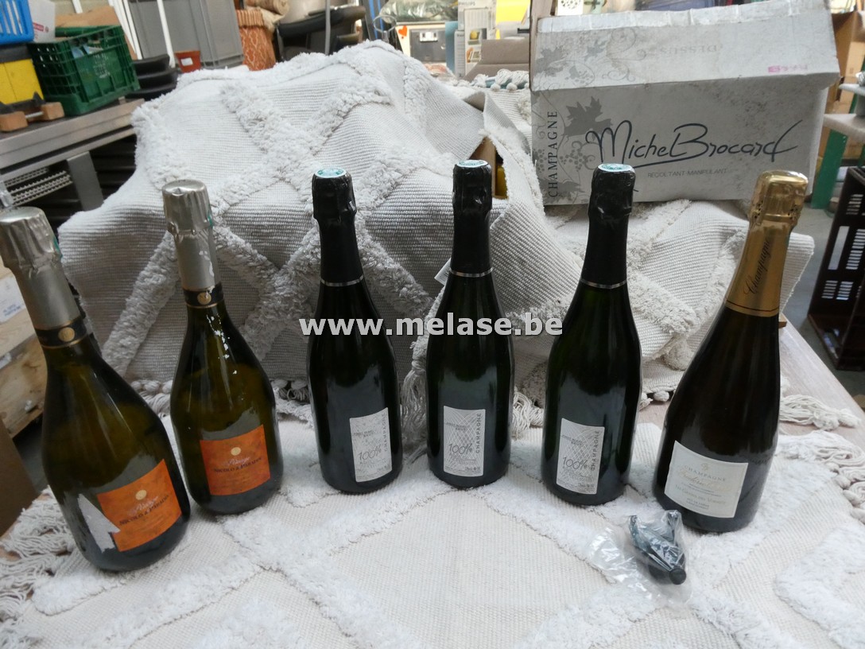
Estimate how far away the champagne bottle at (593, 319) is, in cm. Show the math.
Endpoints: (608, 164), (584, 506)
Physical span ≈ 31.4 cm
Span in pixels = √((608 − 584)² + (506 − 164)²) = 343 px
Focal length ≈ 600 px
Distance from the camera = focal length × physical span ÷ span in pixels = 600 × 31.4 ÷ 343 = 54.9 cm
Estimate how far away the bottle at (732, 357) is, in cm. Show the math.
Endpoints: (785, 170), (696, 529)
Physical span ≈ 31.8 cm
Span in pixels = √((785 − 696)² + (529 − 170)²) = 370 px
Distance from the camera = focal length × physical span ÷ span in pixels = 600 × 31.8 ÷ 370 = 51.6 cm
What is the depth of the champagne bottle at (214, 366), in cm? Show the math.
Endpoints: (176, 181), (243, 512)
Physical span ≈ 31.3 cm
Span in pixels = √((243 − 176)² + (512 − 181)²) = 338 px
Distance from the camera = focal length × physical span ÷ span in pixels = 600 × 31.3 ÷ 338 = 55.6 cm
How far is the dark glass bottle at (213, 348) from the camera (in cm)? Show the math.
Endpoints: (192, 180), (237, 514)
Physical span ≈ 31.2 cm
Span in pixels = √((237 − 192)² + (514 − 180)²) = 337 px
Distance from the camera = focal length × physical span ÷ span in pixels = 600 × 31.2 ÷ 337 = 55.5 cm
